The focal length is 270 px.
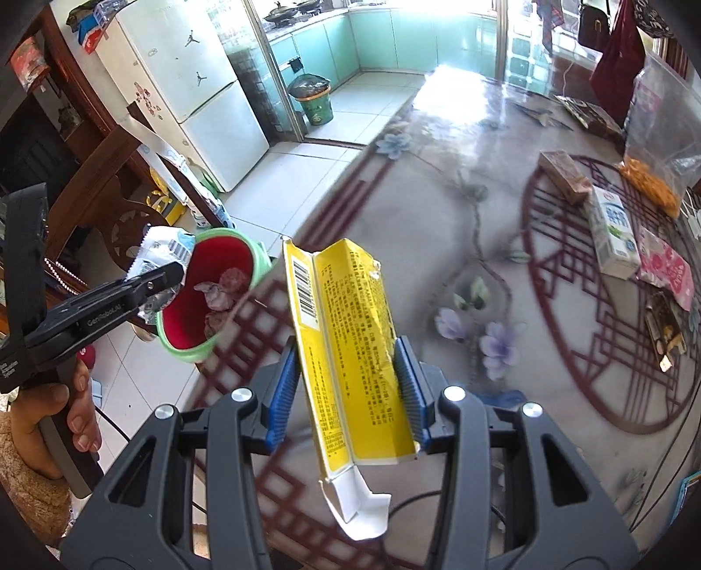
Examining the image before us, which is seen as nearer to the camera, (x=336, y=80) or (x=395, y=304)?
(x=395, y=304)

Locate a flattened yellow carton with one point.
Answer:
(351, 351)

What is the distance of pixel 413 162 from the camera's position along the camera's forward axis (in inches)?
13.33

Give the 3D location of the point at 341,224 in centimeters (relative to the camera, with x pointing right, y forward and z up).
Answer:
(-0.8, 30.9, 5.9)

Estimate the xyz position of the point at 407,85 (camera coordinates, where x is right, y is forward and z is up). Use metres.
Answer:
(0.522, 1.921, 1.676)

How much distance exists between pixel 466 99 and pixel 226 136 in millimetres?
1485

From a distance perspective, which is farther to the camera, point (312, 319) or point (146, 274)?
point (146, 274)

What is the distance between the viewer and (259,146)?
1.659 m

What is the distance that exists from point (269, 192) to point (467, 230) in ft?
4.771

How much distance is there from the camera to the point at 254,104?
1559mm

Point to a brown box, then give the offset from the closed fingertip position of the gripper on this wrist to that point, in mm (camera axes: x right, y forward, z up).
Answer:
(563, 173), offset (289, 130, 173)

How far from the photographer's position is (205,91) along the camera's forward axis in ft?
3.613

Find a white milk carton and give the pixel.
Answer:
(614, 237)

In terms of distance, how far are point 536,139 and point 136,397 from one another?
75.46 inches

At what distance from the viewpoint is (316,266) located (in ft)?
0.451

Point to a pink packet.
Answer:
(666, 268)

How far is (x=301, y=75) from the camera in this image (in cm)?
160.9

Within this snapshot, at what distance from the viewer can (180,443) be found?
0.057 metres

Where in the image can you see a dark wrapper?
[664,322]

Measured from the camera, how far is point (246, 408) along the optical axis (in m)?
0.070

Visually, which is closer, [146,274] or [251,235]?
[146,274]

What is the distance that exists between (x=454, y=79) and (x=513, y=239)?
1.498 ft
